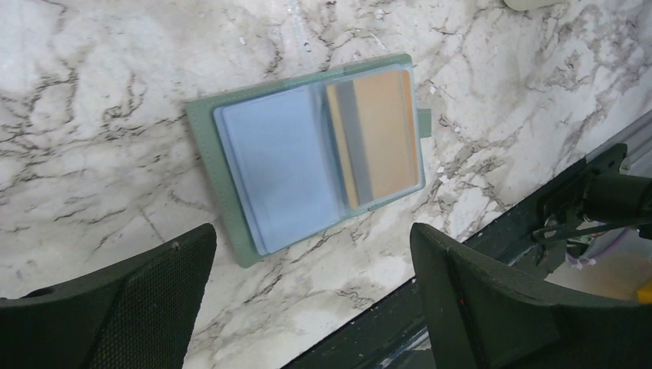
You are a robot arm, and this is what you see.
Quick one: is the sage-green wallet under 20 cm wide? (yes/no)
yes
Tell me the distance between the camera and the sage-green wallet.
20.6 cm
